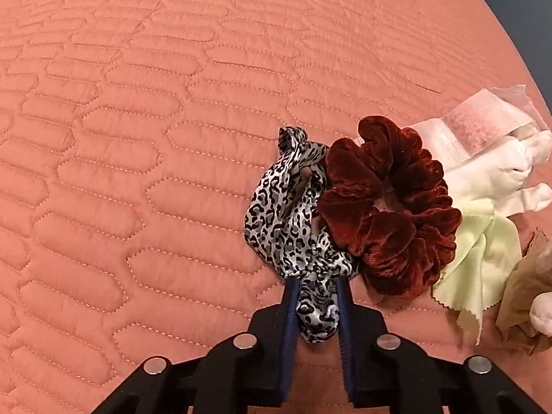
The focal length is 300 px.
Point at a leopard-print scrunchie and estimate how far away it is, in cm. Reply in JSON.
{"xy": [289, 211], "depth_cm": 12.9}
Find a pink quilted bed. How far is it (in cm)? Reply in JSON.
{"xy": [119, 134], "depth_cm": 13.1}
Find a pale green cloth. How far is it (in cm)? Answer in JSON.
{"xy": [482, 259], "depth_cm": 15.8}
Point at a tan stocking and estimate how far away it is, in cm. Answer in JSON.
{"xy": [526, 304], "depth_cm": 13.3}
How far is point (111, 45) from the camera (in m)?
0.149
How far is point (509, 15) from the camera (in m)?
0.893
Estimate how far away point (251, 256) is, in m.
0.127
